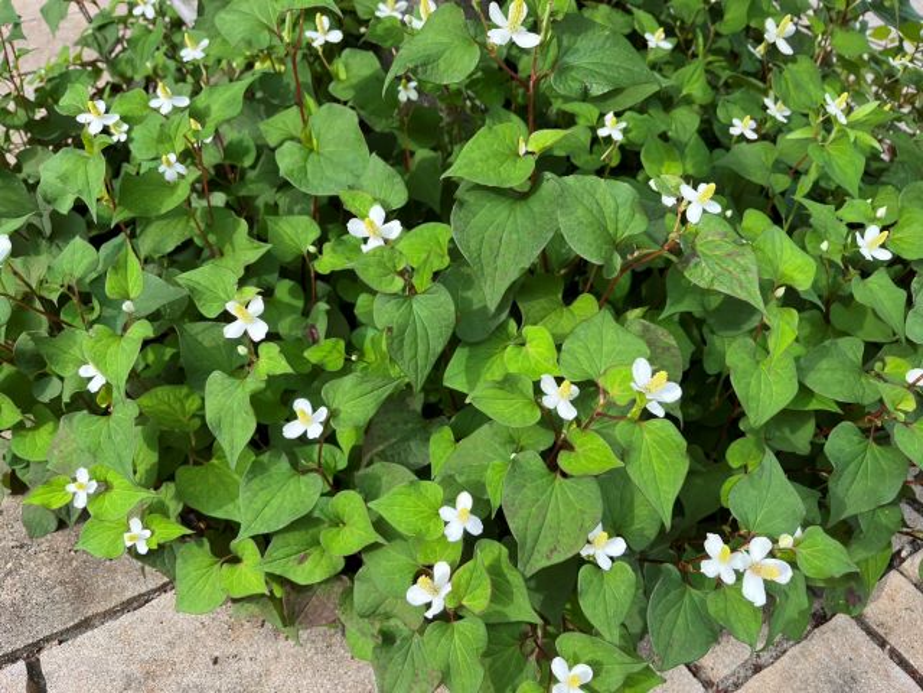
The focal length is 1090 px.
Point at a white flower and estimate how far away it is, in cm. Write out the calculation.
Position in the image: (762, 571)
Opposite edges: (759, 605), (765, 537)
Apparent size = sqrt((765 - 759)^2 + (605 - 537)^2) = 68 px
True size ≈ 3.8 cm
Depth = focal length * true size / apparent size = 1090 * 3.8 / 68 = 60.9 cm
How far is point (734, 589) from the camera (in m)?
0.64
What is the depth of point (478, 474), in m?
0.66
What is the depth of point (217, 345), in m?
0.70
